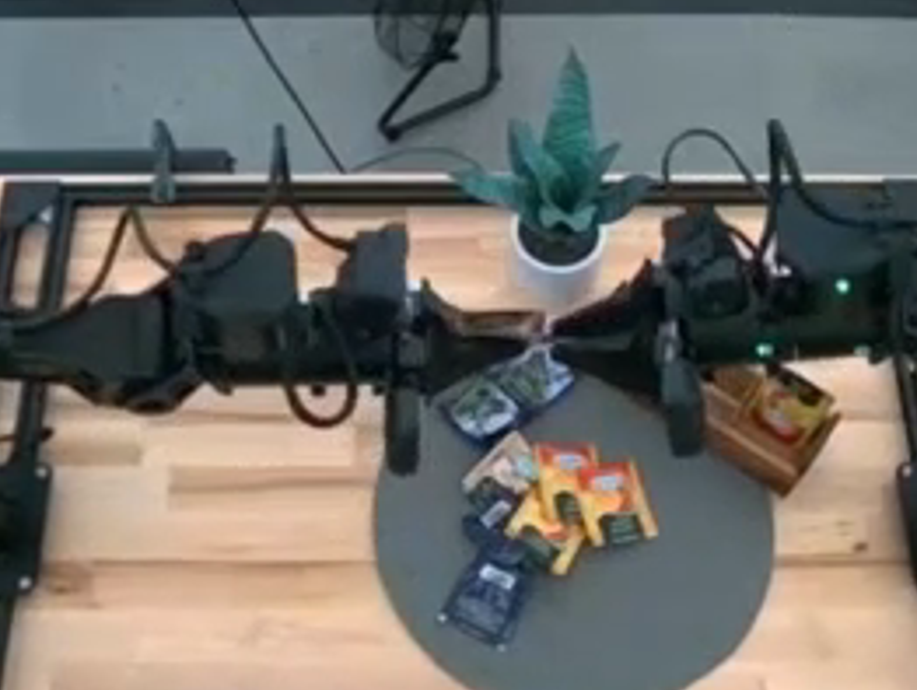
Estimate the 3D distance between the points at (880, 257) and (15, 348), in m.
0.515
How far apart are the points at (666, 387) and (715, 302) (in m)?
0.057
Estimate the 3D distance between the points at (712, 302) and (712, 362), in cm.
6.6
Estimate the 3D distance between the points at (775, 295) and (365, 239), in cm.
25.8
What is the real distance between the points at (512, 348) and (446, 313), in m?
0.051
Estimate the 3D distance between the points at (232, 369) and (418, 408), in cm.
13.1
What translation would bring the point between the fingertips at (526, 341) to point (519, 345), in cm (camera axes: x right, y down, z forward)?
-0.5, 0.3, -0.9
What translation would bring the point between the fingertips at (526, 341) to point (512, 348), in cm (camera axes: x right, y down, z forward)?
-1.0, 0.5, -0.9
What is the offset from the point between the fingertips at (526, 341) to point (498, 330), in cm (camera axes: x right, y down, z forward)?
-2.0, -0.7, -0.7
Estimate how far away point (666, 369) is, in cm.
66.2
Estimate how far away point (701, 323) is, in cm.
68.6
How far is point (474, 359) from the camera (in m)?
0.758
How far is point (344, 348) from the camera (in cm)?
72.2
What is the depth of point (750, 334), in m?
0.691
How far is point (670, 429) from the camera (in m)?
0.662
